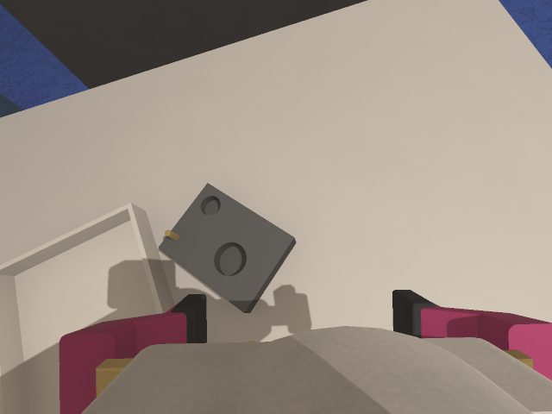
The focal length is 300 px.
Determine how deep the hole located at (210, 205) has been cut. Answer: 1.1 cm
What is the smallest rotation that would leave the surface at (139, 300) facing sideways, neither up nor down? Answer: 90°
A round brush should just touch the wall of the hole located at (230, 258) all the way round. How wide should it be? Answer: 2.8 cm
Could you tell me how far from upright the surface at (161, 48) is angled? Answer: 0°
